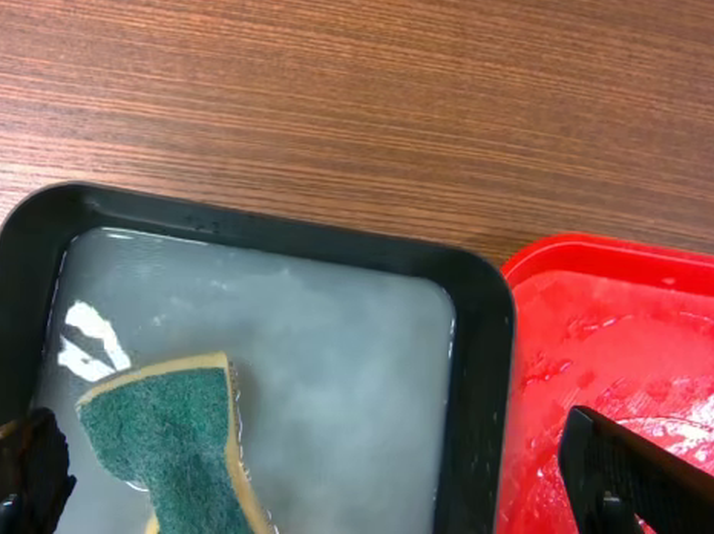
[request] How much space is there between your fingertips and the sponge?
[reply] It's 3.9 inches.
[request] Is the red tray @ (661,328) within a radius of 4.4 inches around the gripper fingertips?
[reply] no
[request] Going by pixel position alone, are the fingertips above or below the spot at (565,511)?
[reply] The fingertips appear above the spot at (565,511) in the 2D image.
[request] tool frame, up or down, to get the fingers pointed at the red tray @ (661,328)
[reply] The gripper should go down.
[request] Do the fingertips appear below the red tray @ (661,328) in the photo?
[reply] Yes.
